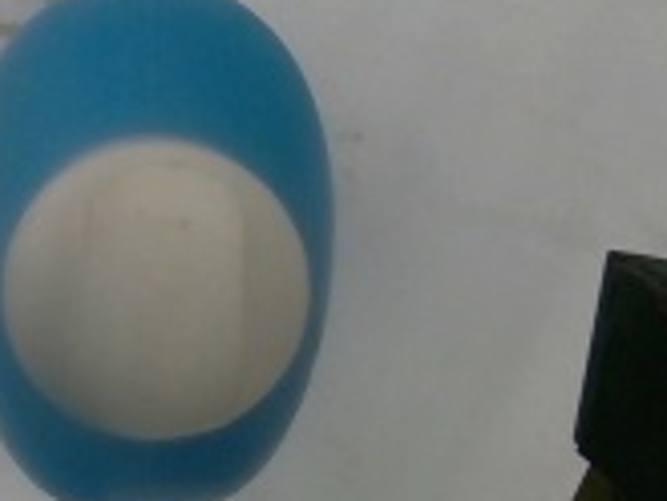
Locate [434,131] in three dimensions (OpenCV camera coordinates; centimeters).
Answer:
(3.3, -4.2, 32.6)

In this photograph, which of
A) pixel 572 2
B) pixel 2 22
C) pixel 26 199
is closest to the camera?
pixel 26 199

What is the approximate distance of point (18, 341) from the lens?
3.77 inches

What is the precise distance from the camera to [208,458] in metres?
0.123

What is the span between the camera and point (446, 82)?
0.324 metres

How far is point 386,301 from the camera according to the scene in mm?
333

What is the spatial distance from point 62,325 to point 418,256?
246 millimetres

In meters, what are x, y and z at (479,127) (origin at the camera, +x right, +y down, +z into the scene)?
(0.049, -0.044, 0.330)

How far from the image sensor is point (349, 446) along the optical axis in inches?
13.40

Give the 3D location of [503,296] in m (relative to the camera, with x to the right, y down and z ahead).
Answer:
(0.059, 0.017, 0.344)

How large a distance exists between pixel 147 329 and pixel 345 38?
0.768 feet

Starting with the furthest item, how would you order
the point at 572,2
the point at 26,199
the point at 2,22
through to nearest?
the point at 572,2
the point at 2,22
the point at 26,199

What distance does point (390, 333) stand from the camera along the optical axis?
1.102 ft

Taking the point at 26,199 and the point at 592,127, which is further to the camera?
the point at 592,127

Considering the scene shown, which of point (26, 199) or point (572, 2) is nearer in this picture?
point (26, 199)

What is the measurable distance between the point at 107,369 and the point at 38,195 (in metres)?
0.021

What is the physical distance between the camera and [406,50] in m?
0.318

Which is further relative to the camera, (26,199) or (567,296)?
(567,296)

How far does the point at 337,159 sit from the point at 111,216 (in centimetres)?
23.2

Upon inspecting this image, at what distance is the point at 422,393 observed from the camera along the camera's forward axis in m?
0.343

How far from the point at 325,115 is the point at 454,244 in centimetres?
6.7

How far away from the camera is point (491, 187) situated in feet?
1.099

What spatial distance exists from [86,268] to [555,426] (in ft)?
0.960
